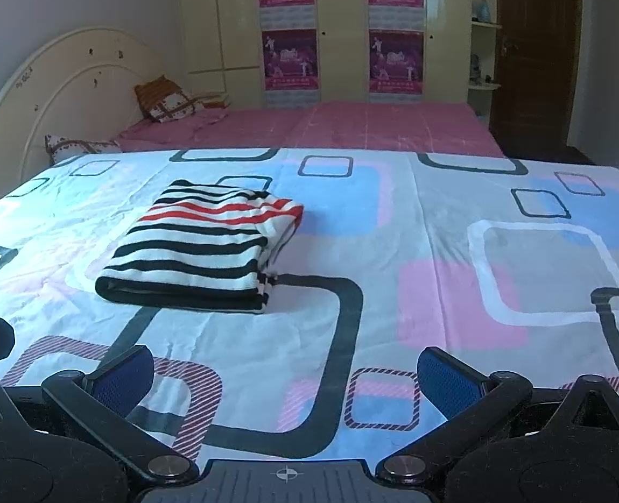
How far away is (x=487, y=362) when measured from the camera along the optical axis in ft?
1.246

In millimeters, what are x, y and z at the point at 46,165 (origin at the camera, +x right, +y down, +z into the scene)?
(-1092, -364, 1396)

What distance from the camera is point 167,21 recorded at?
7.574ft

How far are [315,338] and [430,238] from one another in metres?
0.265

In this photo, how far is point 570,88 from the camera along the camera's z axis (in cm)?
290.3

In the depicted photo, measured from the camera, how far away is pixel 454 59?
101.40 inches

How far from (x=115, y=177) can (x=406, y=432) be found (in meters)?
0.804

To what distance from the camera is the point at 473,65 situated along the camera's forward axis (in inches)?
111.72

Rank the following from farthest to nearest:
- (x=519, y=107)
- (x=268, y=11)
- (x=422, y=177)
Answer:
1. (x=519, y=107)
2. (x=268, y=11)
3. (x=422, y=177)

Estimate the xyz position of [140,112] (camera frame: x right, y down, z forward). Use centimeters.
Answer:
(-97.0, -81.1, 210.0)

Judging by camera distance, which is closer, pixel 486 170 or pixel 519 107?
pixel 486 170

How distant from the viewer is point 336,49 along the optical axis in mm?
2616

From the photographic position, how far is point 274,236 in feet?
1.736

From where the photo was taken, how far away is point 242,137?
1929mm

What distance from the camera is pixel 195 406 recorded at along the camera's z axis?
348 mm

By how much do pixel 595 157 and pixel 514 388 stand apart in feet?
12.255

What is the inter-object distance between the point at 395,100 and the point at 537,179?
7.327 feet

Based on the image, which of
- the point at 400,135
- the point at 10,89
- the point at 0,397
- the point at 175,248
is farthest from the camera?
the point at 400,135

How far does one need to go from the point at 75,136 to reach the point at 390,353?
1.757m

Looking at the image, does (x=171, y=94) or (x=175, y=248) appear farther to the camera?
(x=171, y=94)

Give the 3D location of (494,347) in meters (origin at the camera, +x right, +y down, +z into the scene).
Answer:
(0.202, 0.103, 0.398)

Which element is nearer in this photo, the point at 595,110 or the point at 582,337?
the point at 582,337

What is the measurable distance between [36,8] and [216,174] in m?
1.372
